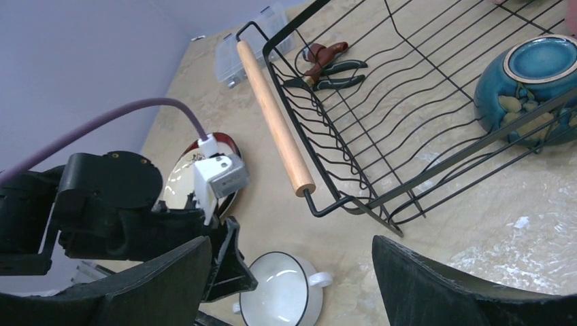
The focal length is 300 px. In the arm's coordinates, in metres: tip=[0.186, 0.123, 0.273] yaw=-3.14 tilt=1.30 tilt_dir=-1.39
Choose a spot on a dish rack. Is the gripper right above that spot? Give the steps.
Dish rack: pixel (401, 149)
Spot straight below the gripper: (412, 290)
Error right in the image ~ 0.023 m, ignoring height (the point only appears left of the landing spot because of the viewpoint)
Error up in the image ~ 0.184 m
Image right, in the arm's axes = (cos(yaw), sin(yaw)) = (cos(-3.14), sin(-3.14)) = (-1.000, -0.002)
Image up, in the arm's axes = (-sin(yaw), cos(yaw)) = (0.002, -1.000)
Move = error right * image right + error up * image up = 0.023 * (-1.000, -0.002) + 0.184 * (0.002, -1.000) = (-0.023, -0.184) m
Goal = tip + move = (0.186, 0.123) + (-0.023, -0.184) = (0.163, -0.061) m
Length of the move = sqrt((-0.023)**2 + (-0.184)**2) = 0.185 m
Lined up (within 0.02 m)? 0.185 >= 0.02, so no
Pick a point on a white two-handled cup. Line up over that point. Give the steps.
White two-handled cup: pixel (283, 303)
Spot straight below the gripper: (412, 290)
Error right in the image ~ -0.171 m
Error up in the image ~ -0.007 m
Image right, in the arm's axes = (cos(yaw), sin(yaw)) = (cos(-3.14), sin(-3.14)) = (-1.000, -0.002)
Image up, in the arm's axes = (-sin(yaw), cos(yaw)) = (0.002, -1.000)
Move = error right * image right + error up * image up = -0.171 * (-1.000, -0.002) + (-0.007) * (0.002, -1.000) = (0.171, 0.007) m
Goal = tip + move = (0.186, 0.123) + (0.171, 0.007) = (0.357, 0.130) m
Length of the move = sqrt(0.171**2 + 0.007**2) = 0.171 m
Lined up before the move (within 0.02 m)? 0.171 >= 0.02, so no
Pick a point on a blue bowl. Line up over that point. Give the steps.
Blue bowl: pixel (529, 75)
Spot straight below the gripper: (412, 290)
Error right in the image ~ 0.167 m
Error up in the image ~ 0.175 m
Image right, in the arm's axes = (cos(yaw), sin(yaw)) = (cos(-3.14), sin(-3.14)) = (-1.000, -0.002)
Image up, in the arm's axes = (-sin(yaw), cos(yaw)) = (0.002, -1.000)
Move = error right * image right + error up * image up = 0.167 * (-1.000, -0.002) + 0.175 * (0.002, -1.000) = (-0.167, -0.175) m
Goal = tip + move = (0.186, 0.123) + (-0.167, -0.175) = (0.019, -0.052) m
Length of the move = sqrt((-0.167)**2 + (-0.175)**2) = 0.242 m
Lined up before the move (within 0.02 m)? 0.242 >= 0.02, so no
